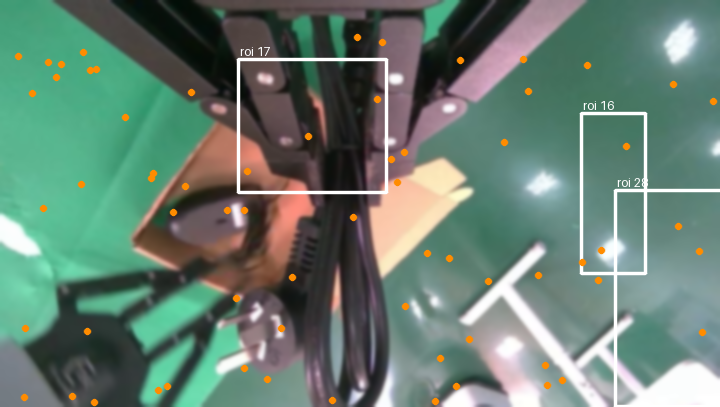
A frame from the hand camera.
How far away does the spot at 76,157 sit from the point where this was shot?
40.7 centimetres

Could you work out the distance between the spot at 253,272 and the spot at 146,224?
14.0 centimetres

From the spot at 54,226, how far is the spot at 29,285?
8.8 centimetres

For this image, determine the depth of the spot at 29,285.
45.9 centimetres

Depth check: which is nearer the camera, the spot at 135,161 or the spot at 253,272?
the spot at 135,161

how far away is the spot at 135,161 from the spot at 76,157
5.5 centimetres

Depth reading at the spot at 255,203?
44.9 centimetres

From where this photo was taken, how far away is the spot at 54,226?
43.4 centimetres

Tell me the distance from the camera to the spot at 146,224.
43.4 centimetres

